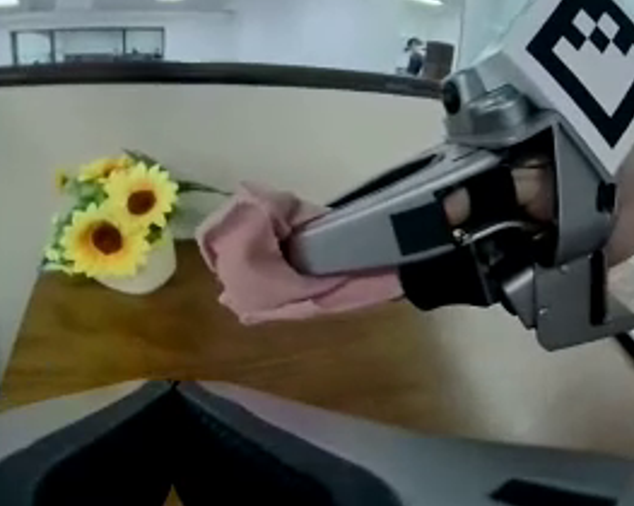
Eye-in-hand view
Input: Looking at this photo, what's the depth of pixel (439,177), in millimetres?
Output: 161 mm.
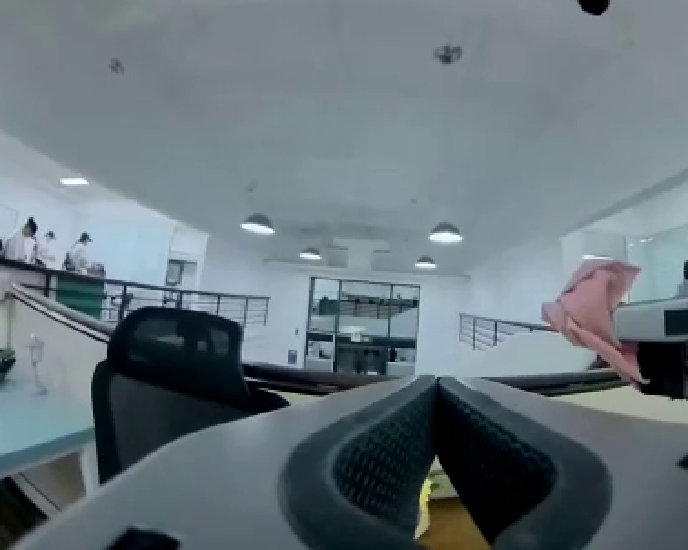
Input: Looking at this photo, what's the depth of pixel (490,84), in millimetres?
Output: 2161 mm.
